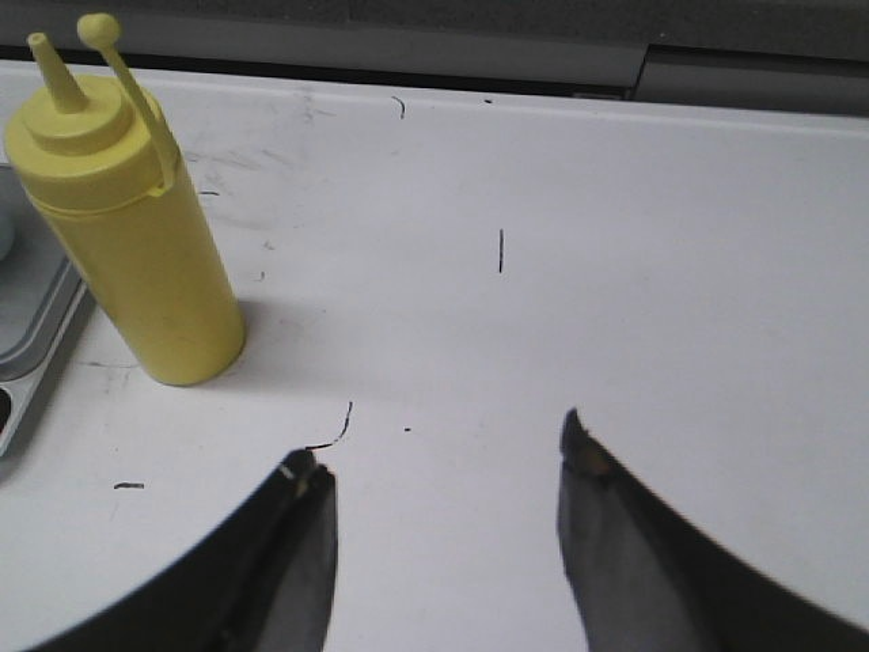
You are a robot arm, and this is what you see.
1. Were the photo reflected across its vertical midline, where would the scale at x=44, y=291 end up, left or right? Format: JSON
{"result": "right"}
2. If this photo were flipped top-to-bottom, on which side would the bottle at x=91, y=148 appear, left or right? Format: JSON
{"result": "left"}
